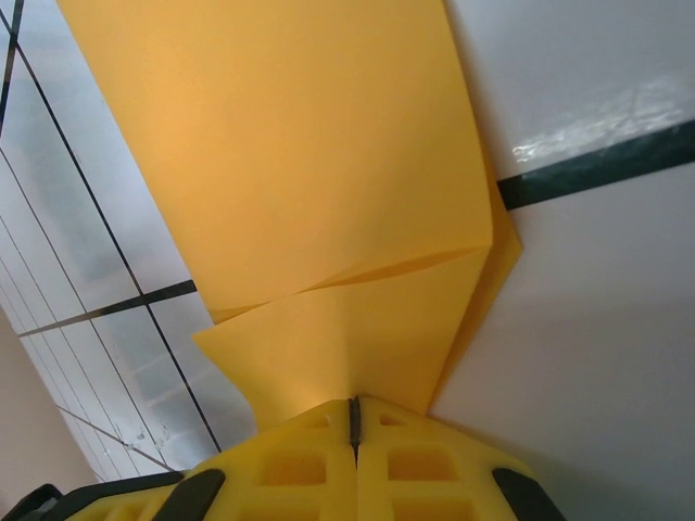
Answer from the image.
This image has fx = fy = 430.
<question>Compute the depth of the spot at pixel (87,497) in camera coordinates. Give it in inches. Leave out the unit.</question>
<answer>5.0</answer>
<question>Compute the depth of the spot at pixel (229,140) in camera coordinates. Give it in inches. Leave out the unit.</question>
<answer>3.4</answer>
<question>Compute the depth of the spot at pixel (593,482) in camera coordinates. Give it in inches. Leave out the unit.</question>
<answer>2.5</answer>
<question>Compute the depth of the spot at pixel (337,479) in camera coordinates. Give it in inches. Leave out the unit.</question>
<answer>2.4</answer>
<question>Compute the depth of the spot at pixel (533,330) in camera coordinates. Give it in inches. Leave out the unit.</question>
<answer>2.4</answer>
